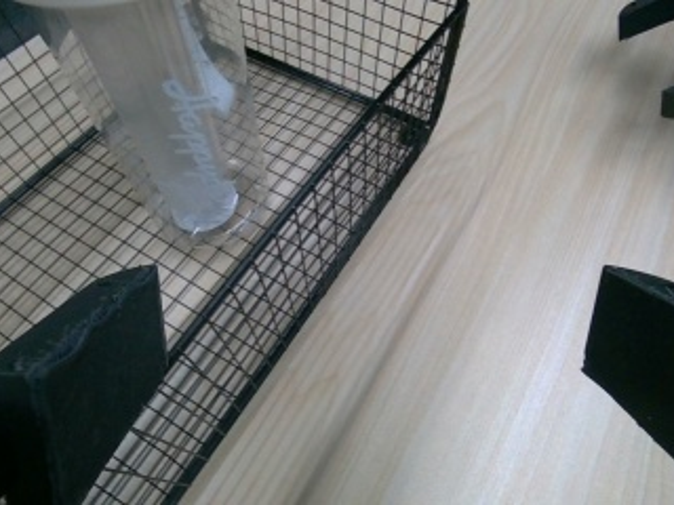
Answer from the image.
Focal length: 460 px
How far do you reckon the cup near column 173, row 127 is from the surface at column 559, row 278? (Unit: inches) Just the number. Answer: 8.8
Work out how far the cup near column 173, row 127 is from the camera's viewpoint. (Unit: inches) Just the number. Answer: 7.4
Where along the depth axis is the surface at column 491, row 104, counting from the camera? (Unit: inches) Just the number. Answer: 13.4
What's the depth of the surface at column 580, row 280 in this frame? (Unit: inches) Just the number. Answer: 10.5
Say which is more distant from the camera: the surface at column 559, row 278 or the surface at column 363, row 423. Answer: surface at column 559, row 278
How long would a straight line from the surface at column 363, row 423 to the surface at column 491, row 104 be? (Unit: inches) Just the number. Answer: 9.8
